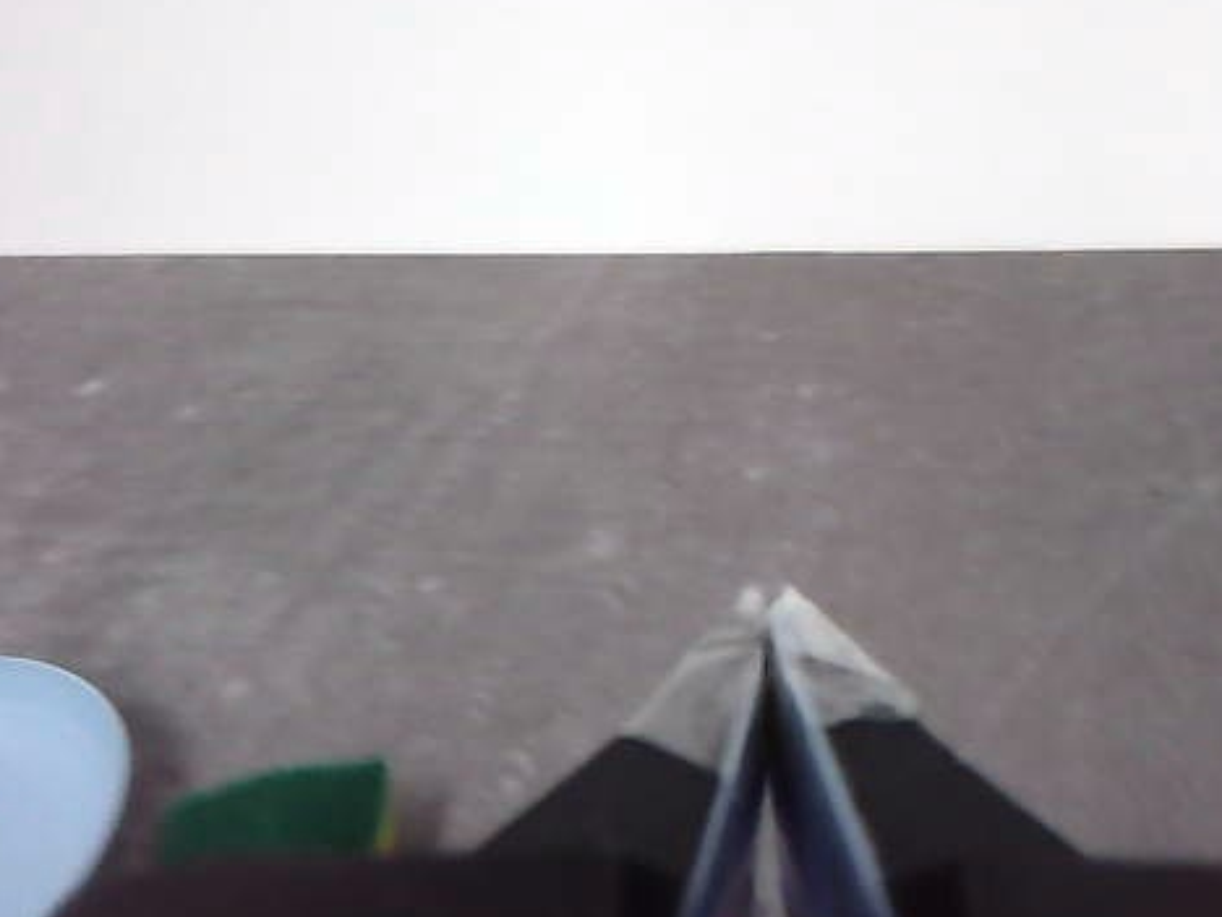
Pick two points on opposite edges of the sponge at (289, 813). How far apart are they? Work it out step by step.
Actual size ≈ 6.9 cm
Edge pixels: (160, 826), (389, 804)
Size in pixels = √((389 − 160)² + (826 − 804)²) = 230 px
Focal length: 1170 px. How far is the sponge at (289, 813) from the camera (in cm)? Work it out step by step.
Depth = focal length × actual size ÷ size in pixels = 1170 × 6.9 ÷ 230 = 35.1 cm
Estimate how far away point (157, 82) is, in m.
0.801
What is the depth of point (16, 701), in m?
0.434
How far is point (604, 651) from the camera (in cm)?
46.5
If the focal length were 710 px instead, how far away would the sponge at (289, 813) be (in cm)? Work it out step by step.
Depth = focal length × actual size ÷ size in pixels = 710 × 6.9 ÷ 230 = 21.3 cm
